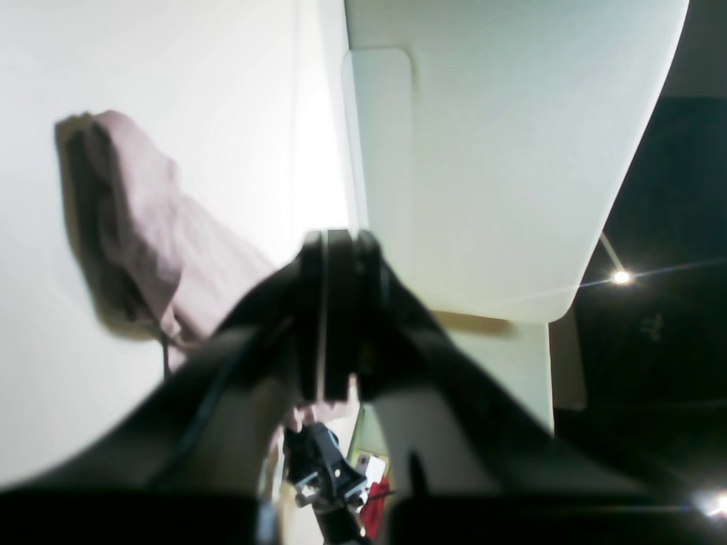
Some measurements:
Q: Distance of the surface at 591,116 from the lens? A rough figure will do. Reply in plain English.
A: The depth of the surface at 591,116 is 67 cm.
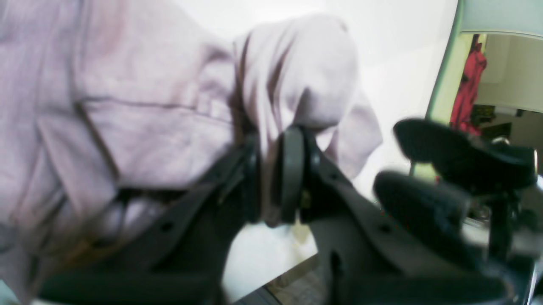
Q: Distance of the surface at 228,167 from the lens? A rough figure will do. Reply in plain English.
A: The depth of the surface at 228,167 is 9 cm.
